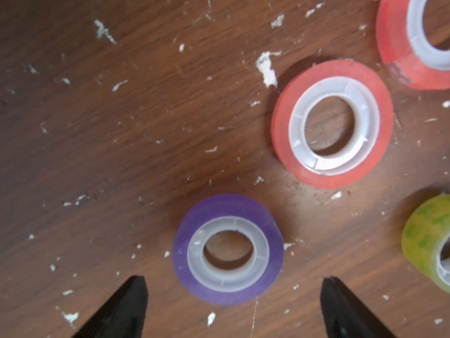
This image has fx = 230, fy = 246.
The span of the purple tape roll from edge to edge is 5.3cm.
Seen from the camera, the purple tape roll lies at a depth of 10.4cm.
